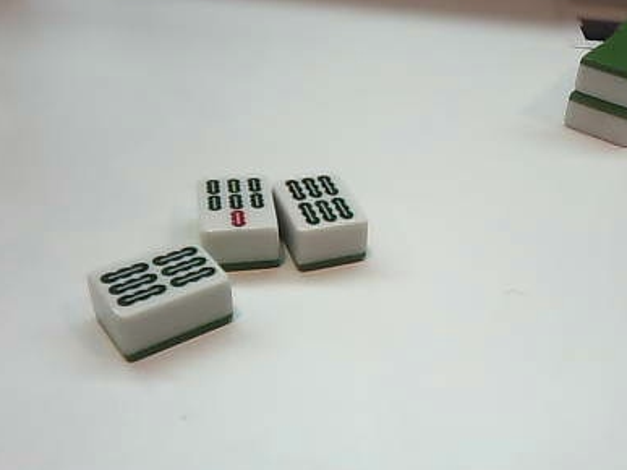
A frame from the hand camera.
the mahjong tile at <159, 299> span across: 4.7 centimetres
